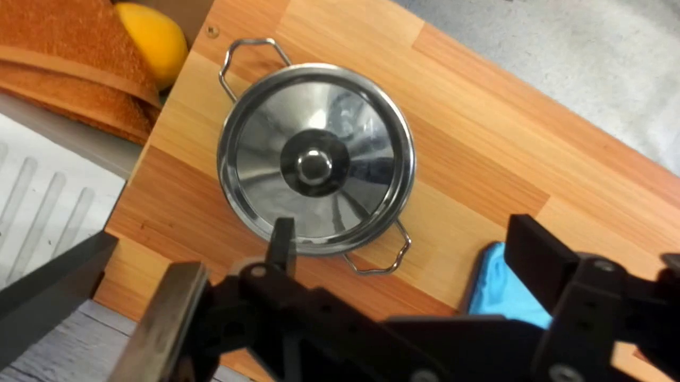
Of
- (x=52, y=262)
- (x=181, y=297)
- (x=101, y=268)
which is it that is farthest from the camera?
(x=101, y=268)

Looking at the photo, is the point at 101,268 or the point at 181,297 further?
the point at 101,268

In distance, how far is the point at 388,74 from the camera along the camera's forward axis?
22.7cm

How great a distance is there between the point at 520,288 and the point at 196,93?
23.3 cm

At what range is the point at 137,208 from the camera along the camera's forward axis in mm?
246

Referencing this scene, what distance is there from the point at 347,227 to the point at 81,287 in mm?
163

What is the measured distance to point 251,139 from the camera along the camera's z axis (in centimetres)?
20.5

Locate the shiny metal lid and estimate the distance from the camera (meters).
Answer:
(314, 166), 0.210 meters

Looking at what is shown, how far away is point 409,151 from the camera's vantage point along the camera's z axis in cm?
19.9

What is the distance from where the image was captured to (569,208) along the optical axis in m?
0.242

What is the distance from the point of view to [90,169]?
9.54 inches

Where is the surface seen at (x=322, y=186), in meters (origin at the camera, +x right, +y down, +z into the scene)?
(-0.009, -0.003, 0.212)

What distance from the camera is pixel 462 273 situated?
252 millimetres

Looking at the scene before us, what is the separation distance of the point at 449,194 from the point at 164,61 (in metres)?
0.218

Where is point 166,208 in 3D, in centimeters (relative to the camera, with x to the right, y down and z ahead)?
(-10.9, 1.1, 24.6)

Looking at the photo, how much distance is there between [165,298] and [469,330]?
74mm

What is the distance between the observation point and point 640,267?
250 mm

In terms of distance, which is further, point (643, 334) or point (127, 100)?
point (127, 100)
